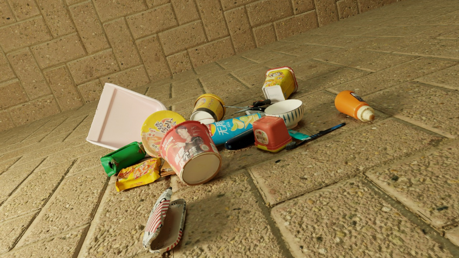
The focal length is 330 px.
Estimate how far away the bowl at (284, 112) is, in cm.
98.2
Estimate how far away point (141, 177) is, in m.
0.916
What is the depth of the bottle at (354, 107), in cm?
89.4
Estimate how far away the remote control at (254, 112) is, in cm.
117.3
